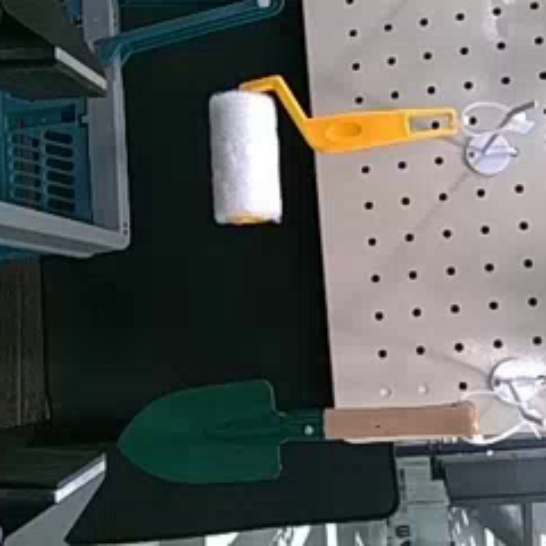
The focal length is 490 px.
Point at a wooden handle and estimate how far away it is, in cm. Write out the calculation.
Pixel: (433, 422)
Edge pixels: (326, 427), (475, 419)
Span in the image = sqrt((475 - 326)^2 + (427 - 419)^2) = 149 px
True span ≈ 8.7 cm
Depth = focal length * true span / span in the image = 490 * 8.7 / 149 = 28.6 cm
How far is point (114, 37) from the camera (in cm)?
30.8
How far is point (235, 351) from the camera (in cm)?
41.1
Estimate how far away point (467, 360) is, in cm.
37.0
